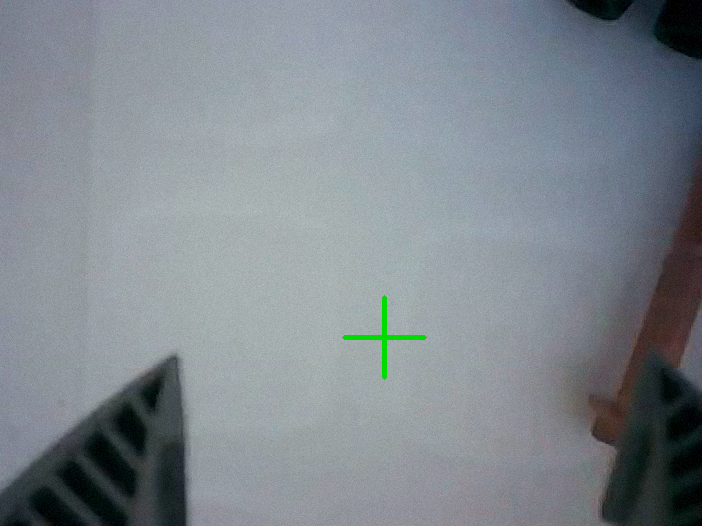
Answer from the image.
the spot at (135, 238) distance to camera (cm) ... 24.8
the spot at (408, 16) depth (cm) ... 25.5
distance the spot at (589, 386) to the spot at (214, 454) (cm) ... 18.4
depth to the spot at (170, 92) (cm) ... 25.3
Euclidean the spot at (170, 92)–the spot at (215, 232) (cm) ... 7.5
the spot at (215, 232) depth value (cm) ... 24.8
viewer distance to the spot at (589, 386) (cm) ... 24.2
